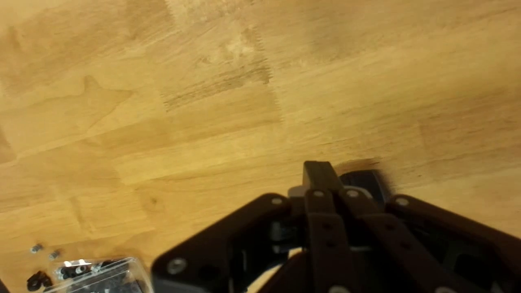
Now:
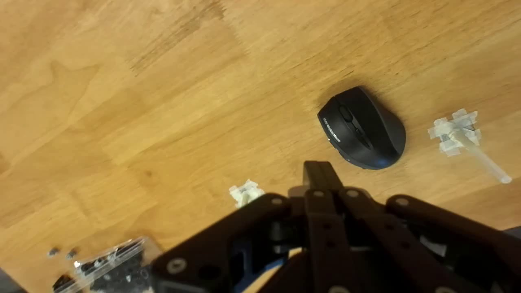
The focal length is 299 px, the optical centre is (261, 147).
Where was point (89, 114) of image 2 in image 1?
[110, 132]
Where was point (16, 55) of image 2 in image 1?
[53, 61]
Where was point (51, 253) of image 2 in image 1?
[34, 249]
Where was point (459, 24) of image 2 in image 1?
[489, 149]
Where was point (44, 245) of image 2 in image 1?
[28, 239]
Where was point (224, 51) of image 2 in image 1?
[259, 112]
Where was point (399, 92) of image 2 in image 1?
[417, 191]
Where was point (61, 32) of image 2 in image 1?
[104, 53]
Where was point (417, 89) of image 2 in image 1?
[435, 194]
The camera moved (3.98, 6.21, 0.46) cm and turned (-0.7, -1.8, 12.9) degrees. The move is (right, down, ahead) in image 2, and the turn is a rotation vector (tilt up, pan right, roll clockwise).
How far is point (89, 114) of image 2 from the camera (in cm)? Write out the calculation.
Same point in image 1: (110, 132)
Lens distortion: small
Corrected for the turn = (110, 132) rotated by (0.7, 1.8, -12.9) degrees = (122, 161)
Shift in y = 161 - 114 = 47 px
Pixels from centre = 161 - 147 = 14 px
Depth = (focal length * move down - pixels from centre * move ahead) / shift = (299 * 6.21 - 14 * 0.46) / 47 = (1856.79 - 6.44) / 47 = 1850.35 / 47 = 39.4 cm
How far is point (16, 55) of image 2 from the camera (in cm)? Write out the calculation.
Same point in image 1: (53, 61)
Lens distortion: small
Corrected for the turn = (53, 61) rotated by (0.7, 1.8, -12.9) degrees = (52, 106)
Shift in y = 106 - 55 = 51 px
Pixels from centre = 106 - 147 = -41 px
Depth = (focal length * move down - pixels from centre * move ahead) / shift = (299 * 6.21 - (-41) * 0.46) / 51 = (1856.79 - (-18.86)) / 51 = 1875.65 / 51 = 36.8 cm
